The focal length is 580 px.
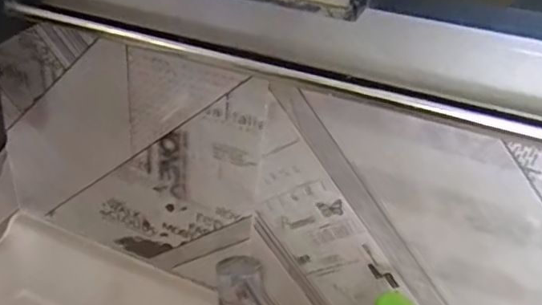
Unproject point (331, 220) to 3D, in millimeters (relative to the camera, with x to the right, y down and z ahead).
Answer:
(52, 65, 562)

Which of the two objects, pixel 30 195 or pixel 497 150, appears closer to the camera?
pixel 497 150

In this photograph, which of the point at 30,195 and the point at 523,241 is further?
the point at 30,195

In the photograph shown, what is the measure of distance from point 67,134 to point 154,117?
0.170 meters

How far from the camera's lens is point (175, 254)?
676mm

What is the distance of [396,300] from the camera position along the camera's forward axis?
480mm

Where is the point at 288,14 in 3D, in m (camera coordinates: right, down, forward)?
(0.010, -0.109, 0.482)

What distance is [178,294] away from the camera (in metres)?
0.682

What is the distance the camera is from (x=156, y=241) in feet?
2.225

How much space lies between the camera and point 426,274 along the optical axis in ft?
1.830

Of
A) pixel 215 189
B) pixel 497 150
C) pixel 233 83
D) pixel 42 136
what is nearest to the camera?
pixel 497 150

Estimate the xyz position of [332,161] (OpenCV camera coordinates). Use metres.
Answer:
(0.050, 0.009, 0.535)

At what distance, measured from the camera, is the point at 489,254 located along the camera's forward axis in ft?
1.711

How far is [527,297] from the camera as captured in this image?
0.527m

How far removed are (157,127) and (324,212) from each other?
0.611 ft

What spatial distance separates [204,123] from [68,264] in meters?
0.300

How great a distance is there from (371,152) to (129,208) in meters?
0.299

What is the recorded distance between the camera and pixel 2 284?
697 millimetres

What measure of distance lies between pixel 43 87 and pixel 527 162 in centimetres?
46.1

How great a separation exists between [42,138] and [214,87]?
27.7 centimetres

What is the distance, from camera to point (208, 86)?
54.1 cm

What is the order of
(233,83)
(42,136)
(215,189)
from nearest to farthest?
(233,83) → (215,189) → (42,136)

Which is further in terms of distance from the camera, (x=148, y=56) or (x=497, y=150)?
(x=148, y=56)
